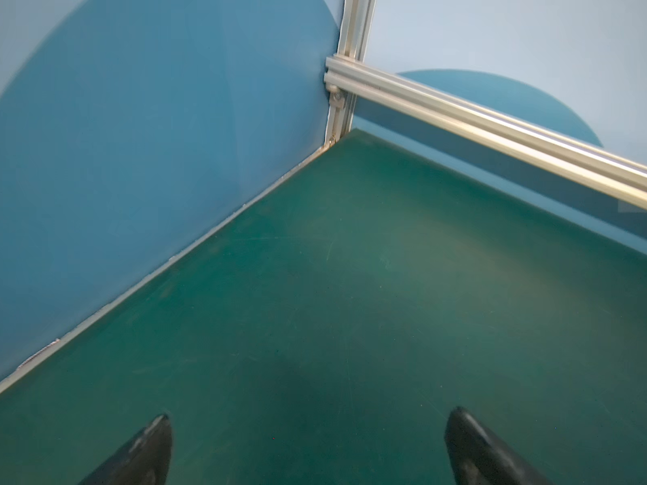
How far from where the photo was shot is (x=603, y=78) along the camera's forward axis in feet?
1.092

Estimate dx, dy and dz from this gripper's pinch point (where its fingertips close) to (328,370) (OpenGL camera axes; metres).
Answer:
(0.010, -0.039, -0.126)

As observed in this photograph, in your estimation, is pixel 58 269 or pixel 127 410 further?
pixel 58 269

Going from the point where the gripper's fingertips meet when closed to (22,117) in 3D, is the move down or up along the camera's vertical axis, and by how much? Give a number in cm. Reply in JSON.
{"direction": "up", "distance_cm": 13.4}

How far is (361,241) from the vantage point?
31.5cm

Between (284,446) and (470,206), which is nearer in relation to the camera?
(284,446)

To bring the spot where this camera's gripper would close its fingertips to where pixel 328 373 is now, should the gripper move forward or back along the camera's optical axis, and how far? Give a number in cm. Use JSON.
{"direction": "forward", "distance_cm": 12.4}

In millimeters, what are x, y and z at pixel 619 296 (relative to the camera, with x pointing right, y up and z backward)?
(331, -57, -321)

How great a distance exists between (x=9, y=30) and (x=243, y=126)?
0.636 ft

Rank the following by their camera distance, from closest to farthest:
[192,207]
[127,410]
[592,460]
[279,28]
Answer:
[127,410] < [592,460] < [192,207] < [279,28]

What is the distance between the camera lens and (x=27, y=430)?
15.9 cm

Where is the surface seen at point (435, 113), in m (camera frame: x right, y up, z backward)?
(0.145, 0.156, -0.382)

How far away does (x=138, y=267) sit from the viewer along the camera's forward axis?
0.853 feet

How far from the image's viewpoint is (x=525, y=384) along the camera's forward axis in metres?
0.232

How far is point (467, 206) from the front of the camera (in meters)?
0.388

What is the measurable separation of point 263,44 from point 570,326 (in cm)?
42.2

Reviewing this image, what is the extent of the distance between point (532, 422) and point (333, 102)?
0.437m

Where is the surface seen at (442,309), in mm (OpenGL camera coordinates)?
(117, -63, -271)

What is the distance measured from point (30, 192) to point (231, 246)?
153 mm

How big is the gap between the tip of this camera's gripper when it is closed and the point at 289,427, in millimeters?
117

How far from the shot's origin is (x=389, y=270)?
0.292 metres

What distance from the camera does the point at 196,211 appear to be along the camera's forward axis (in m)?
0.303

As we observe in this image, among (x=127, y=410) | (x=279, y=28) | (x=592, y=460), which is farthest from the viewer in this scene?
(x=279, y=28)

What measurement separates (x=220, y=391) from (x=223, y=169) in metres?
0.228

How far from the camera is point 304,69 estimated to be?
383 mm

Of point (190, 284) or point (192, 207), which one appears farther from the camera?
point (192, 207)

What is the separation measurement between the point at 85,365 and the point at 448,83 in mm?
499
